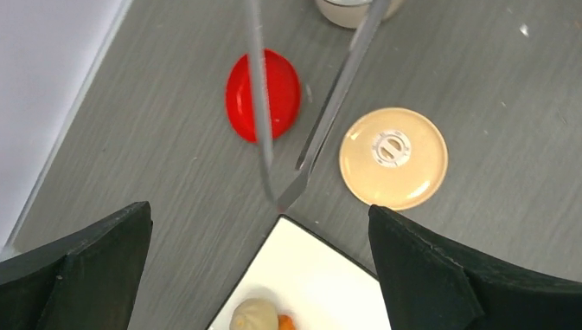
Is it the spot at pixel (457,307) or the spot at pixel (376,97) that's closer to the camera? The spot at pixel (457,307).
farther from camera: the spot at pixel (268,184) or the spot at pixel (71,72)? The spot at pixel (71,72).
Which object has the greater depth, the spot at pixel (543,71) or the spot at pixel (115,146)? The spot at pixel (115,146).
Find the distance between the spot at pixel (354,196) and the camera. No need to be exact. 0.45 metres.
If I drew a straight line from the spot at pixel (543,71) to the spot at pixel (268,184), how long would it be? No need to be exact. 0.32 metres.
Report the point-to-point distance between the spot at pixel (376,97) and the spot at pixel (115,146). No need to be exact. 0.38 metres.
